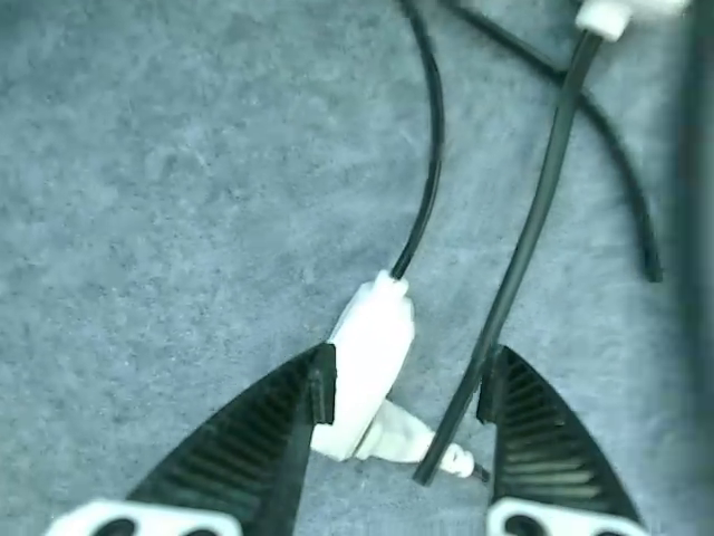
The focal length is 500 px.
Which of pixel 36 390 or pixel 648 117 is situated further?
pixel 36 390

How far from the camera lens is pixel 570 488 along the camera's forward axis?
0.083m

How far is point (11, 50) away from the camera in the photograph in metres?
0.147

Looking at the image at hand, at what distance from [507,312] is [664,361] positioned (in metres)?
0.052

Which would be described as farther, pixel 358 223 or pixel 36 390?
pixel 36 390

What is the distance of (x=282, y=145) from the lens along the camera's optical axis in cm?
14.9

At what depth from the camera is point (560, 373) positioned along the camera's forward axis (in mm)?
165

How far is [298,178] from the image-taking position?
0.152m

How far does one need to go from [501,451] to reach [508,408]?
0.047ft

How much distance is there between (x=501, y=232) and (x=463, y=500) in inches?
4.00

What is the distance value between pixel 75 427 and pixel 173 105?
0.126 m

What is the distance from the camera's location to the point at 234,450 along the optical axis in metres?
0.090

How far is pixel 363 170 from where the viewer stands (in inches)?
5.89

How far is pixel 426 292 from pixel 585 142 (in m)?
0.063

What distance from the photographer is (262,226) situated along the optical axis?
0.517 feet

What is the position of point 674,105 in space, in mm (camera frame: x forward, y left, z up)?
(137, -83, 44)

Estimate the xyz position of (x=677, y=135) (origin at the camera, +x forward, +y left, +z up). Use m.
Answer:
(0.139, -0.085, 0.037)

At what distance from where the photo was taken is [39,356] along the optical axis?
180 mm

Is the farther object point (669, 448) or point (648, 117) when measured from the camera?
point (669, 448)

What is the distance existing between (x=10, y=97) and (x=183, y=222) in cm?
6.3

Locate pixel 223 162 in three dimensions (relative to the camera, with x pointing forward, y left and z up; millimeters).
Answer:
(153, 44, 32)
